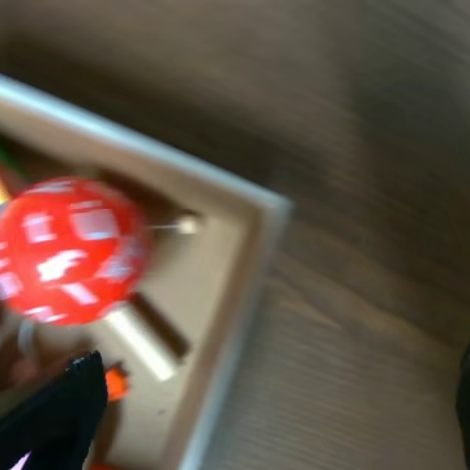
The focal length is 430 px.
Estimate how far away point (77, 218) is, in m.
0.156
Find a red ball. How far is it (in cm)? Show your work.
Pixel: (65, 240)
Edges: (27, 316), (103, 184)
Span in pixels = sqrt((103 - 27)^2 + (316 - 184)^2) = 152 px
Actual span: about 5.8 cm
Depth = focal length * actual span / span in pixels = 430 * 5.8 / 152 = 16.4 cm
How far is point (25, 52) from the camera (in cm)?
23.1
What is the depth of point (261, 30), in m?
0.259
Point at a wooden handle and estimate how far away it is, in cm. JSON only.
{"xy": [156, 354], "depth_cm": 22.8}
